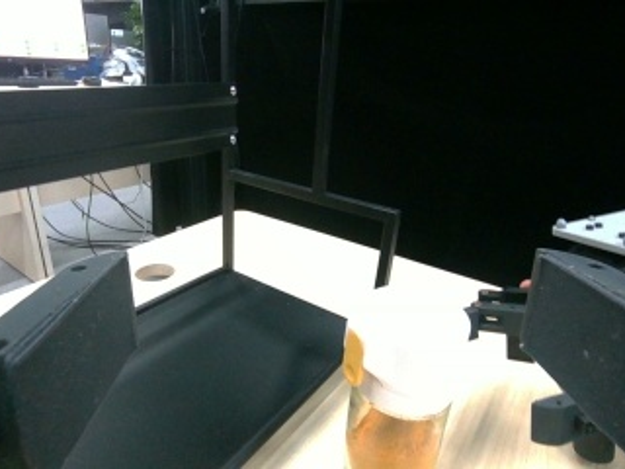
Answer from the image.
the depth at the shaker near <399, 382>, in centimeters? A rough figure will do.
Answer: approx. 22 cm
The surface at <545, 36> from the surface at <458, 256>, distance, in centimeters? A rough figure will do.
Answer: approx. 54 cm
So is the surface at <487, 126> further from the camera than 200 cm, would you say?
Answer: no
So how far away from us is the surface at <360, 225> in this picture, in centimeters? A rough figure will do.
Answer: approx. 117 cm
